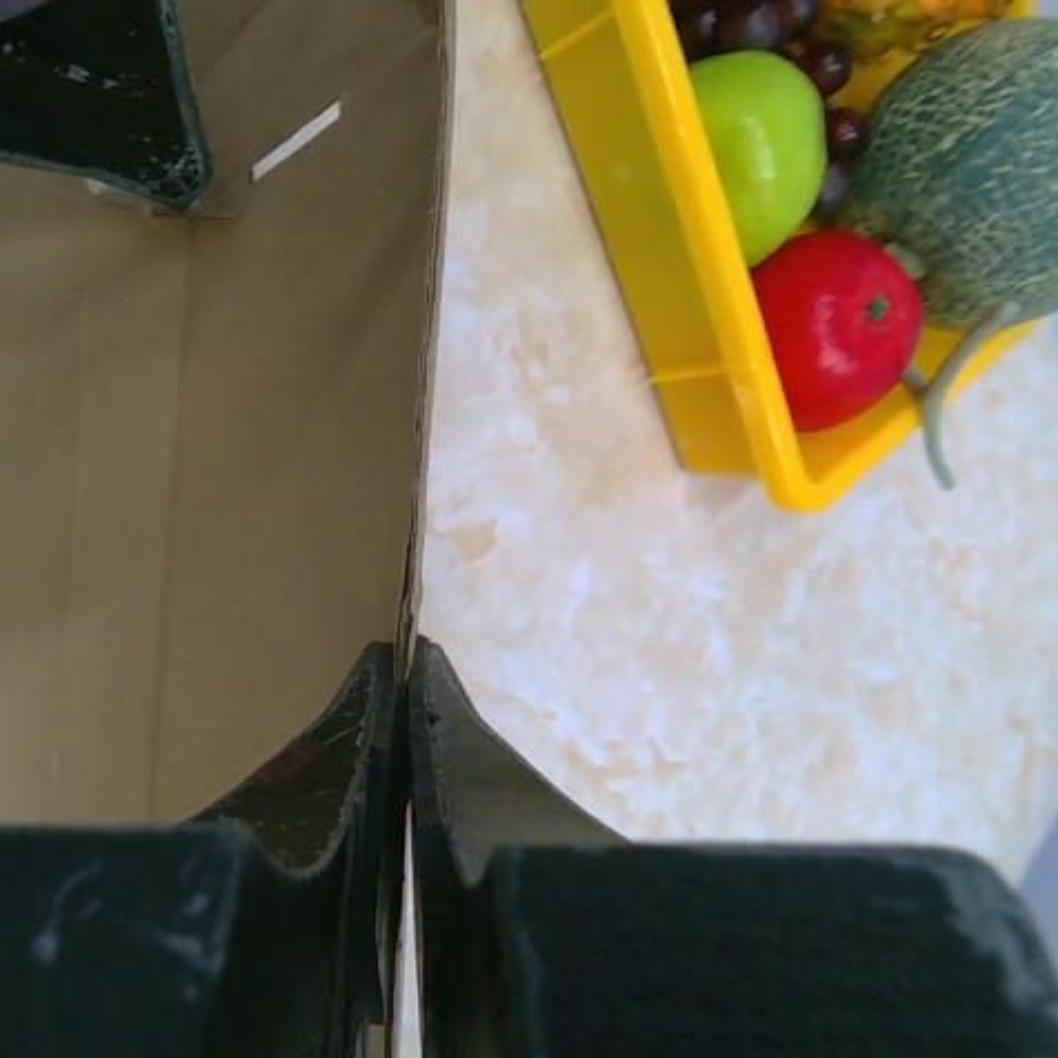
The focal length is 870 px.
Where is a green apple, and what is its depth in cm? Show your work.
Location: (765, 112)
Opposite edges: (745, 52), (797, 226)
Apparent span = sqrt((797 - 745)^2 + (226 - 52)^2) = 182 px
Actual span: about 6.1 cm
Depth = focal length * actual span / apparent span = 870 * 6.1 / 182 = 29.2 cm
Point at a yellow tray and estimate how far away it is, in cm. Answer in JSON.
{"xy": [612, 56], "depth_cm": 28.4}
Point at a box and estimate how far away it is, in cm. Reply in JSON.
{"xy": [67, 456], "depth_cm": 23.7}
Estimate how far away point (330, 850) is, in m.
0.066
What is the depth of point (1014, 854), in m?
0.544
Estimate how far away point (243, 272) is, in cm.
22.4
